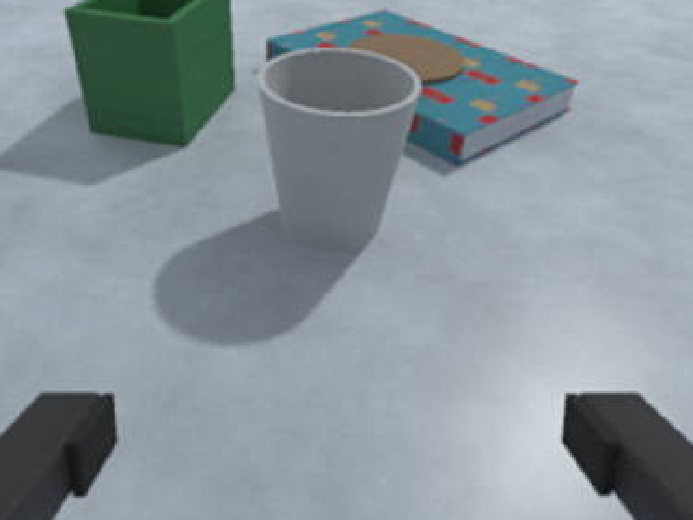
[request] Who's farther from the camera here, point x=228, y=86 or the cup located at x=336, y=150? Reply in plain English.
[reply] Measured from the camera, the farther of point x=228, y=86 and the cup located at x=336, y=150 is point x=228, y=86.
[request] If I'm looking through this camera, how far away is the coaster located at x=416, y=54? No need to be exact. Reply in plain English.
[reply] The depth at the coaster located at x=416, y=54 is 45 centimeters.
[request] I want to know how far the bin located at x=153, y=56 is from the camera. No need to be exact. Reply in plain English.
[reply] The distance from the camera to the bin located at x=153, y=56 is 34 centimeters.
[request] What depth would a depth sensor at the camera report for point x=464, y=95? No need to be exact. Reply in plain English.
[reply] From the lens, point x=464, y=95 is about 40 centimeters away.
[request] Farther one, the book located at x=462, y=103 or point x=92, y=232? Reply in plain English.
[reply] As for the book located at x=462, y=103 and point x=92, y=232, the farther away is the book located at x=462, y=103.
